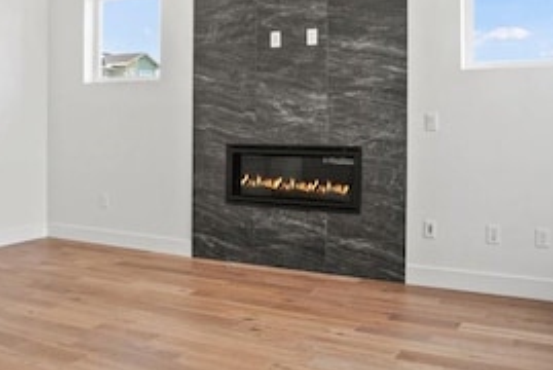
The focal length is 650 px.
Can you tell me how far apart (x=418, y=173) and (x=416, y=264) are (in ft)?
2.14

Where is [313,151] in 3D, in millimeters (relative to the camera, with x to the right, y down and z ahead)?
(275, -283, 5233)

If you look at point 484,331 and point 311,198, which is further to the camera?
point 311,198

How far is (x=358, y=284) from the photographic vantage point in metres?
4.97

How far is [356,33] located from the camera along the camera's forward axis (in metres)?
5.00

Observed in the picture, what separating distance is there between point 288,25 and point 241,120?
89cm

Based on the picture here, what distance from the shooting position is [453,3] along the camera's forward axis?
4711mm

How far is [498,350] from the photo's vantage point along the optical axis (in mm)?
3677

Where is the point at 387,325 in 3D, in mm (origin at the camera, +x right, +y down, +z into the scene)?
(615, 789, 4013)

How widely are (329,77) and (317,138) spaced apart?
0.49 metres

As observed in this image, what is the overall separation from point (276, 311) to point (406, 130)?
5.47ft

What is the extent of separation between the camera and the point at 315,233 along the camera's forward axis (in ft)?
17.3

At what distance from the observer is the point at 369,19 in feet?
16.3

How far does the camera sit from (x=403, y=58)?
16.0 feet

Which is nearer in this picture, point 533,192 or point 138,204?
point 533,192

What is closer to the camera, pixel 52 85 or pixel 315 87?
pixel 315 87

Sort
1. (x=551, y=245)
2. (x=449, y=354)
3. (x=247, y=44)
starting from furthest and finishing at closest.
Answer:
(x=247, y=44)
(x=551, y=245)
(x=449, y=354)

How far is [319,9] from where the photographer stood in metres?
5.11

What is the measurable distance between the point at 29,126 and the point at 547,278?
4.67 meters

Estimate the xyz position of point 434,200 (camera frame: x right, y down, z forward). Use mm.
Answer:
(1101, 85, 4882)

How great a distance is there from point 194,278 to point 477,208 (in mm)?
2096

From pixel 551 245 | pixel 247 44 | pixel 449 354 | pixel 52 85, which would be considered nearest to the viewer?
pixel 449 354

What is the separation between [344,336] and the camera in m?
3.80
